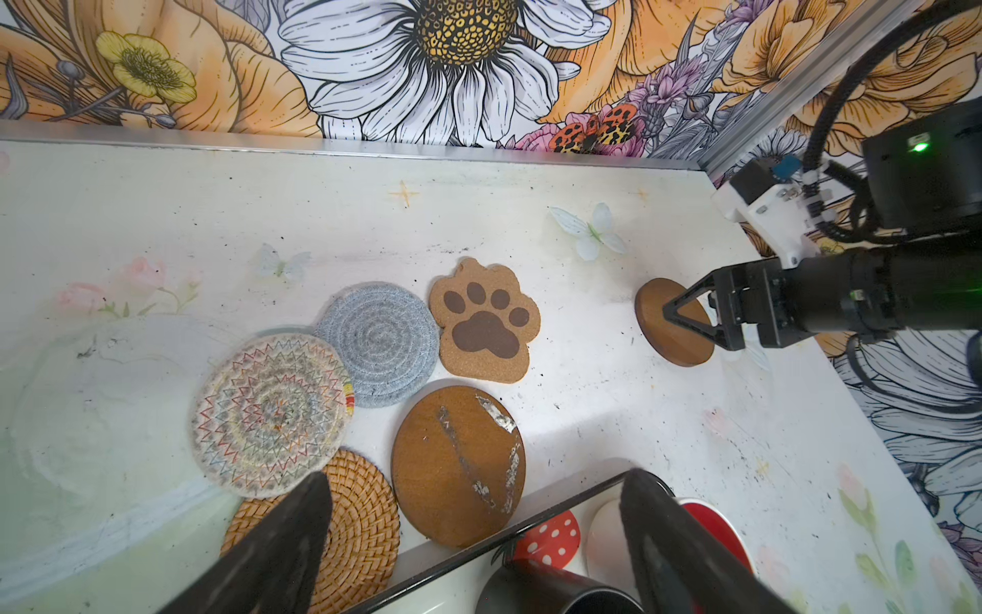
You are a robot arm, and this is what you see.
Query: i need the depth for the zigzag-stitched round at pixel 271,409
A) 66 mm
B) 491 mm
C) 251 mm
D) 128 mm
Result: C) 251 mm
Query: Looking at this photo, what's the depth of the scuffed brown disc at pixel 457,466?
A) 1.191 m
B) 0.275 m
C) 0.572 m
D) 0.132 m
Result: B) 0.275 m
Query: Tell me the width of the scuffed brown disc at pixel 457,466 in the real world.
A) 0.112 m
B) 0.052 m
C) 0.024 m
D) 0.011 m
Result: A) 0.112 m
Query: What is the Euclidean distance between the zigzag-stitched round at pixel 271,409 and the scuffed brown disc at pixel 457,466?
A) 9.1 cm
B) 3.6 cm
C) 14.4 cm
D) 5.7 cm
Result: C) 14.4 cm
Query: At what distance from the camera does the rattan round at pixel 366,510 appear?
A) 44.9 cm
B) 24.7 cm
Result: B) 24.7 cm
